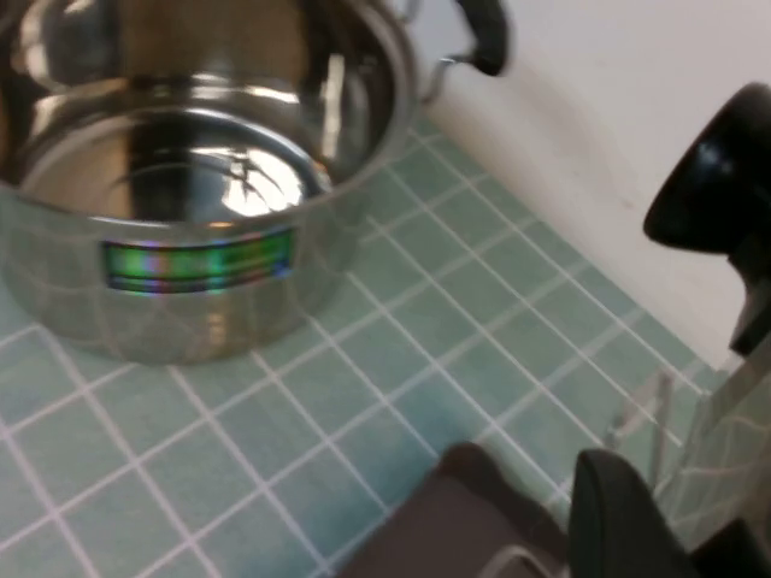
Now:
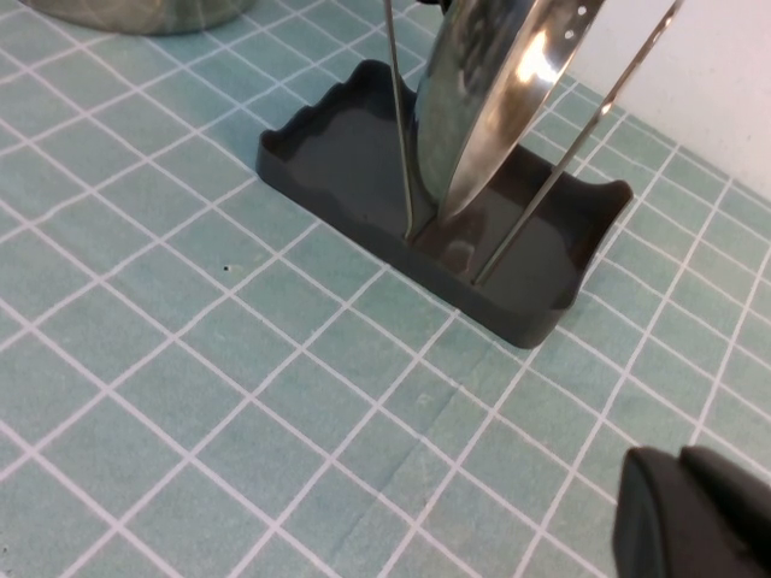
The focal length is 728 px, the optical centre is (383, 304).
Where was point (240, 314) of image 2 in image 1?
out of view
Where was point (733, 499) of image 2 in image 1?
on the gripper
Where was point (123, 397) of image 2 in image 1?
out of view
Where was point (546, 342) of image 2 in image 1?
out of view
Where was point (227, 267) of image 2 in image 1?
out of view
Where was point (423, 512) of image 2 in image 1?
out of view
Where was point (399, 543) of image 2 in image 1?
out of view
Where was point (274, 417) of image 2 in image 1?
out of view
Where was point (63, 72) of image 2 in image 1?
[29, 472]
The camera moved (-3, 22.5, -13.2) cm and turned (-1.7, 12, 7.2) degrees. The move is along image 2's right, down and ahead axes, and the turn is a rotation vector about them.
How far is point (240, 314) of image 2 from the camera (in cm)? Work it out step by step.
In image 1: out of view, so can't triangulate
Depth by eye: about 35.7 cm
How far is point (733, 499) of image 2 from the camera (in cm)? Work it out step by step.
In image 1: it moves with the camera, so can't triangulate
Depth by eye: about 9.7 cm
